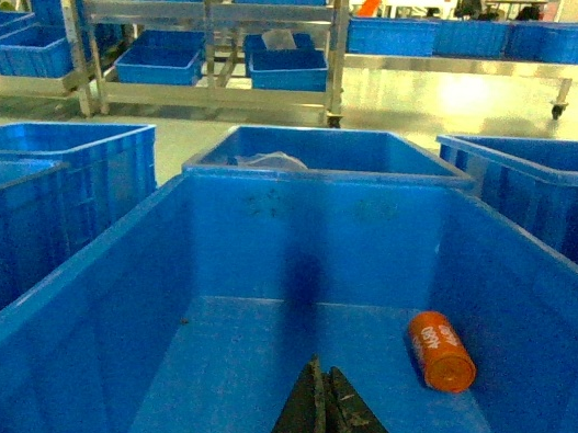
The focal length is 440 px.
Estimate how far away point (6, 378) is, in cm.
18.9
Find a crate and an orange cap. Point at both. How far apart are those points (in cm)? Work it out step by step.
Crate: pixel (63, 330), depth ≈ 23.6 cm
Orange cap: pixel (442, 351), depth ≈ 40.8 cm
Offset in the image plane ≈ 27.5 cm
Depth offset = 40.8 - 23.6 = 17.2 cm
Distance = √(offset in the image plane² + depth offset²) = √(27.5² + 17.2²) = 32.4 cm
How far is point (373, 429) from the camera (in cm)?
7.8
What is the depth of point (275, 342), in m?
0.48
